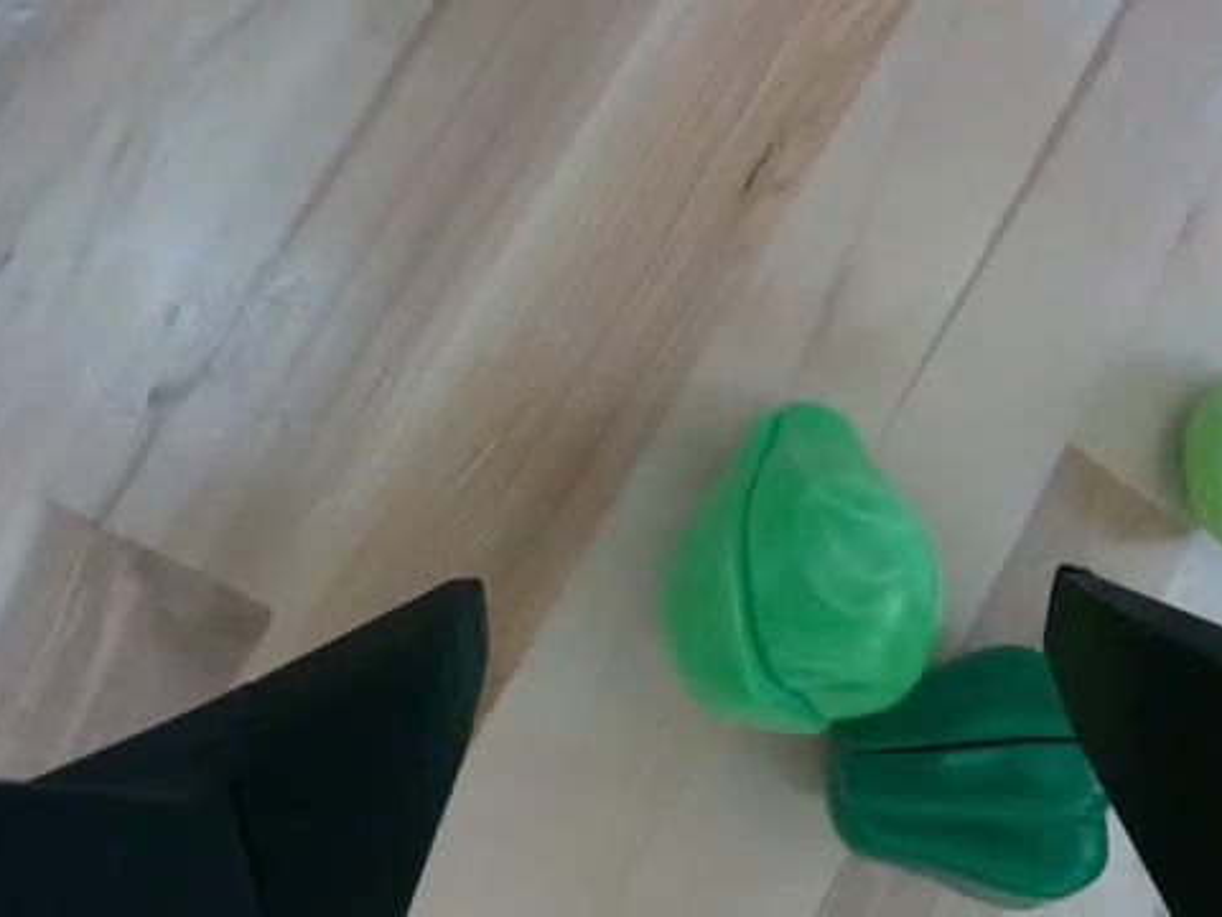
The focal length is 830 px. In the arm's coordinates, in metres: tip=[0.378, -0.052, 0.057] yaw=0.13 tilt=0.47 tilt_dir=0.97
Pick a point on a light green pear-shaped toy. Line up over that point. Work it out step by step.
Light green pear-shaped toy: at (805, 587)
Spot straight below the gripper: (689, 581)
Offset right in the picture ≈ 0.016 m
Offset up in the picture ≈ 0.000 m
Picture right, in the arm's axes = (cos(yaw), sin(yaw)) = (cos(0.13), sin(0.13)) = (0.992, 0.130)
Picture up, in the arm's axes = (-sin(yaw), cos(yaw)) = (-0.130, 0.992)
Move = offset right × picture right + offset up × picture up = 0.016 × (0.992, 0.130) + 0.000 × (-0.130, 0.992) = (0.016, 0.002) m
Target = tip + move = (0.378, -0.052) + (0.016, 0.002) = (0.394, -0.050) m
Length of the move = √(0.016² + 0.002²) = 0.016 m
Lined up before moving (within 0.02 m)? 0.016 < 0.02, so yes
